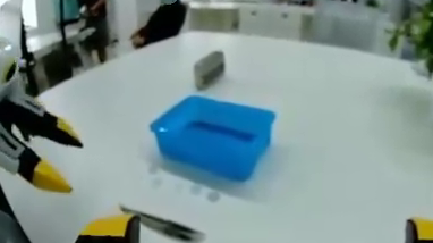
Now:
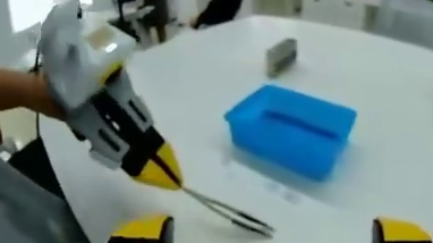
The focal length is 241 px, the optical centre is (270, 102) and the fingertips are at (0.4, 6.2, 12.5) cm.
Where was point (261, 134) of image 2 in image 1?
[186, 142]
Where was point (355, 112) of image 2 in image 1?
[274, 114]
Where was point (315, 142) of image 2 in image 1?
[237, 145]
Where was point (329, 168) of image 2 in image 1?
[251, 168]
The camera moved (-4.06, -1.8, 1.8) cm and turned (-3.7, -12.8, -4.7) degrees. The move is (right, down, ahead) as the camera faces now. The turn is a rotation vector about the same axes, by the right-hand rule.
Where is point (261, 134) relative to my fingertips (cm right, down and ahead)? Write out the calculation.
In image 1: (186, 142)
Lens distortion: too large to triangulate
Depth by eye ≈ 32.3 cm
Right of the camera = (x − centre x) × depth / focal length = (261 − 270) × 32.3 / 241 = -1.2 cm
Down from the camera = (y − centre y) × depth / focal length = (134 − 102) × 32.3 / 241 = 4.3 cm
Offset = (right, down, depth) − fingertips = (-1.2, 4.3, 32.3) − (0.4, 6.2, 12.5) = (-1.6, -1.9, 19.8) cm
Between the fingers? no
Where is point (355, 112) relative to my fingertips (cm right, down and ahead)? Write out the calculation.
In image 1: (274, 114)
Lens distortion: too large to triangulate
Depth by eye ≈ 35.4 cm
Right of the camera ≈ 13.0 cm
Down from the camera ≈ 1.6 cm
Offset = (right, down, depth) − fingertips = (13.0, 1.6, 35.4) − (0.4, 6.2, 12.5) = (12.6, -4.6, 22.9) cm
Between the fingers? no
